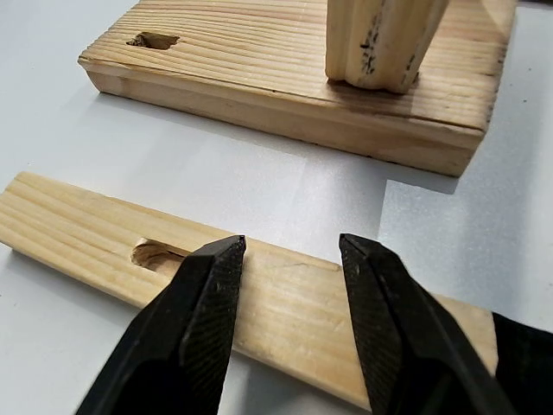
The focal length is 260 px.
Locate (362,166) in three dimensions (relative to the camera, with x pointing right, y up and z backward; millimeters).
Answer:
(41, 30, -135)

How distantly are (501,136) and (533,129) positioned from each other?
0.054 ft

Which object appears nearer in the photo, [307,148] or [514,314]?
[514,314]

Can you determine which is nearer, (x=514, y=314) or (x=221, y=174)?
(x=514, y=314)

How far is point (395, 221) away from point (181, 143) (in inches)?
5.12

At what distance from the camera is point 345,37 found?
0.109 meters

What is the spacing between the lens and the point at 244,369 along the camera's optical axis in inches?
4.08

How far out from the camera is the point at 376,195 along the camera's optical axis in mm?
125

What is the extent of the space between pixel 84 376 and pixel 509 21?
26.0 cm

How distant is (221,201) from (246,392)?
86 mm

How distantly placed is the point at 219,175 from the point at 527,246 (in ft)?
0.473

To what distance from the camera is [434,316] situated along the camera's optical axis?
58 millimetres

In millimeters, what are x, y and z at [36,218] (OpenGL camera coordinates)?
(-124, 3, -131)

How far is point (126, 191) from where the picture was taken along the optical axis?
0.149m

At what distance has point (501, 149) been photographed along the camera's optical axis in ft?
0.412

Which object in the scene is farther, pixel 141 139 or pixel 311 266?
pixel 141 139

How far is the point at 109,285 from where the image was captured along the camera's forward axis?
10.8 centimetres

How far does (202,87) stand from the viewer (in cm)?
15.1

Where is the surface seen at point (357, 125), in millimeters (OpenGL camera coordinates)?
(35, 47, -125)

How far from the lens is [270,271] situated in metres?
0.100

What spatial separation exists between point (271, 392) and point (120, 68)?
0.670 feet
